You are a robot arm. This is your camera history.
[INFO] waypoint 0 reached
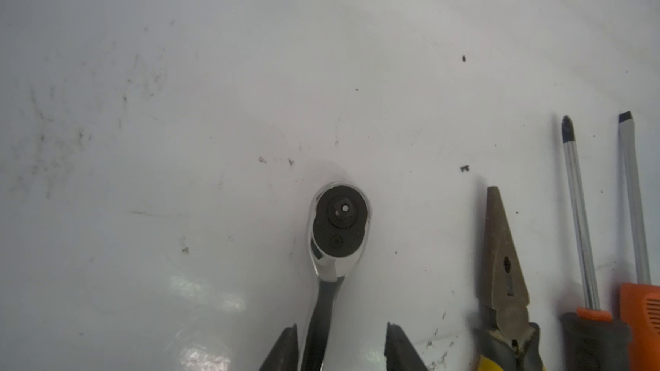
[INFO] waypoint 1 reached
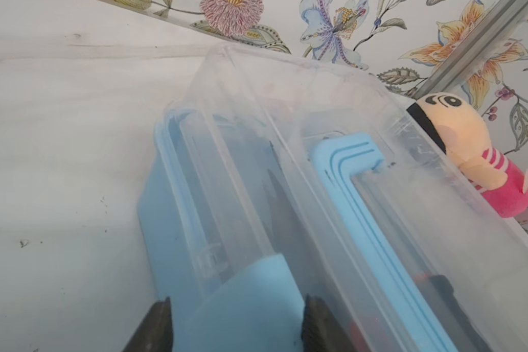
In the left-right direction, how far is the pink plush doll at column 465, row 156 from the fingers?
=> Right: 29.0 centimeters
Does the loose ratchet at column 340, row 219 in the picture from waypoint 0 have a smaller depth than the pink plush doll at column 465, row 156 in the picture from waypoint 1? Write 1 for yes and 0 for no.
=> 1
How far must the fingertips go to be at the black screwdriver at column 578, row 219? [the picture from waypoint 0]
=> 15.2 centimeters
